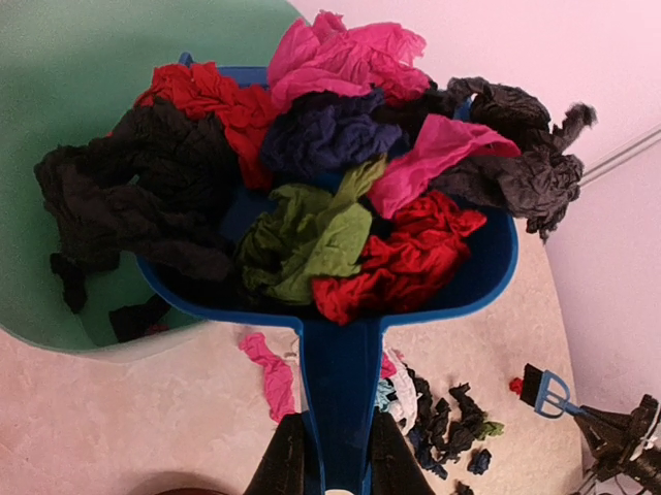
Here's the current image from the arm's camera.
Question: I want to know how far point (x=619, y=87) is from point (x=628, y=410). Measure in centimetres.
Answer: 71.0 centimetres

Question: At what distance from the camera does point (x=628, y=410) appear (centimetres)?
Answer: 59.8 centimetres

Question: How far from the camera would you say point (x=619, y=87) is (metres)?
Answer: 0.467 metres

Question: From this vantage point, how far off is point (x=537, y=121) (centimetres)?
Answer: 11.0 centimetres

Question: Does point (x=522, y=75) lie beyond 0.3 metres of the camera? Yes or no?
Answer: yes

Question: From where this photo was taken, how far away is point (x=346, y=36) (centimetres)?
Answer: 10.8 centimetres

